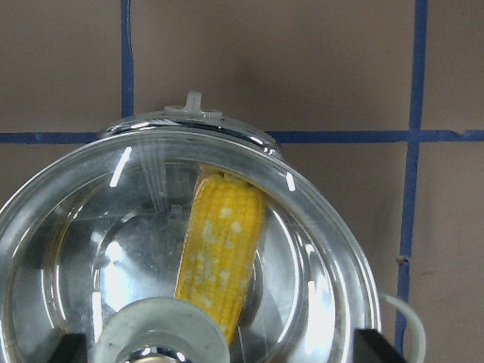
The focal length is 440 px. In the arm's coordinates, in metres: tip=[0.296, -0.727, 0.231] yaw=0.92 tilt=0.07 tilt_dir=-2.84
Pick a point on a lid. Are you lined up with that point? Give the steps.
Lid: at (87, 240)
Where the gripper would land: (214, 258)
Offset right in the image ≈ -0.101 m
Offset up in the image ≈ 0.004 m
Image right, in the arm's axes = (cos(yaw), sin(yaw)) = (cos(0.92), sin(0.92)) = (0.606, 0.796)
Image up, in the arm's axes = (-sin(yaw), cos(yaw)) = (-0.796, 0.606)
Move = offset right × image right + offset up × image up = -0.101 × (0.606, 0.796) + 0.004 × (-0.796, 0.606) = (-0.064, -0.078) m
Goal = tip + move = (0.296, -0.727) + (-0.064, -0.078) = (0.232, -0.805) m
Length of the move = √((-0.064)² + (-0.078)²) = 0.101 m
Lined up (within 0.02 m)? 0.101 ≥ 0.02, so no
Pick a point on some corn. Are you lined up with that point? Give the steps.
Corn: at (227, 209)
Where the gripper would land: (214, 258)
Offset right in the image ≈ 0.009 m
Offset up in the image ≈ 0.033 m
Image right, in the arm's axes = (cos(yaw), sin(yaw)) = (cos(0.92), sin(0.92)) = (0.606, 0.796)
Image up, in the arm's axes = (-sin(yaw), cos(yaw)) = (-0.796, 0.606)
Move = offset right × image right + offset up × image up = 0.009 × (0.606, 0.796) + 0.033 × (-0.796, 0.606) = (-0.021, 0.027) m
Goal = tip + move = (0.296, -0.727) + (-0.021, 0.027) = (0.275, -0.700) m
Length of the move = √((-0.021)² + 0.027²) = 0.034 m
Lined up (within 0.02 m)? 0.034 ≥ 0.02, so no
